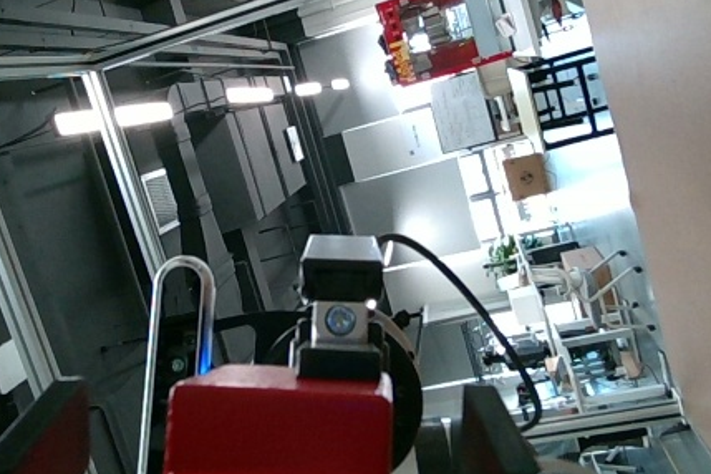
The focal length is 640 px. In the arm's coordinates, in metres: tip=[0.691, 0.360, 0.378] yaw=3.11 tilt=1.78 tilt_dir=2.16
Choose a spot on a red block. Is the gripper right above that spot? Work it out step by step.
Red block: at (277, 469)
Where the gripper would land: (282, 398)
Offset right in the image ≈ 0.017 m
Offset up in the image ≈ 0.012 m, after correcting for the viewing angle (in raw pixels, the point is below the landing spot)
Image right, in the arm's axes = (cos(yaw), sin(yaw)) = (cos(3.11), sin(3.11)) = (-1.000, 0.032)
Image up, in the arm's axes = (-sin(yaw), cos(yaw)) = (-0.032, -1.000)
Move = offset right · image right + offset up · image up = 0.017 · (-1.000, 0.032) + 0.012 · (-0.032, -1.000) = (-0.017, -0.011) m
New position = tip + move = (0.691, 0.360) + (-0.017, -0.011) = (0.674, 0.349) m
Length of the move = √((-0.017)² + (-0.011)²) = 0.02025 m
Lined up (within 0.02 m)? 0.02025 ≥ 0.02, so no
